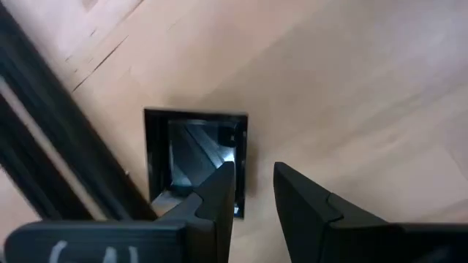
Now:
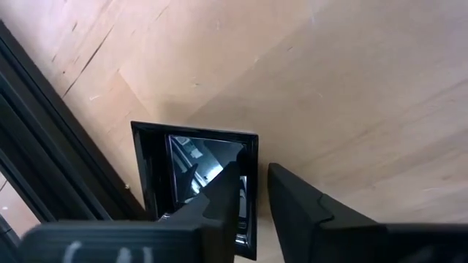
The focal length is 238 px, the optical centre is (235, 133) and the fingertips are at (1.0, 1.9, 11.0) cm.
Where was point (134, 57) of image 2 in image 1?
[146, 58]
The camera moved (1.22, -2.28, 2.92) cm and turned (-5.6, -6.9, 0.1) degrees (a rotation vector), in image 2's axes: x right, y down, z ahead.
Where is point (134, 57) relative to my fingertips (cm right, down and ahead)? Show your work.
Same point in image 1: (146, 58)
Lens distortion: small
Corrected for the turn = (146, 58) rotated by (5.6, 6.9, -0.1) degrees = (175, 35)
Disparity in x = 175 - 134 = 41 px
Pixels from centre = 175 - 235 = -60 px
Depth = (focal length × move right - pixels from centre × move ahead) / disparity = (238 × 1.22 - (-60) × 2.92) / 41 = (290.36 - (-175.2)) / 41 = 465.56 / 41 = 11.4 cm
Right of the camera = (x - centre x) × depth / focal length = (134 - 235) × 11.4 / 238 = -4.8 cm
Down from the camera = (y - centre y) × depth / focal length = (57 - 133) × 11.4 / 238 = -3.6 cm
Offset = (right, down, depth) - fingertips = (-4.8, -3.6, 11.4) - (1.0, 1.9, 11.0) = (-5.8, -5.5, 0.4) cm
Between the fingers? no
